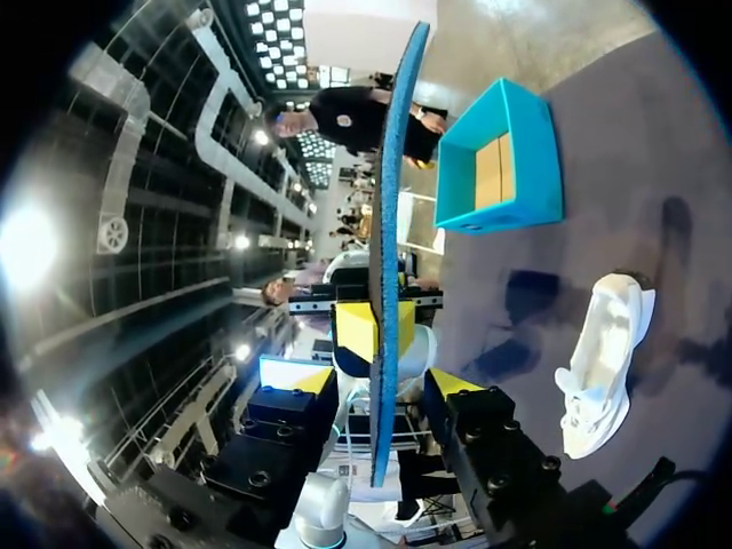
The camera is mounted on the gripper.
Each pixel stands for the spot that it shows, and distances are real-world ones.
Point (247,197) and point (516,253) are 7.7 m apart.
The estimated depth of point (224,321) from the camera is 6.0 m.
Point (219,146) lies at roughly 4.4 m from the camera.
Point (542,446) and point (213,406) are 7.9 m apart.
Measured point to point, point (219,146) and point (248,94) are 2.0 m apart.
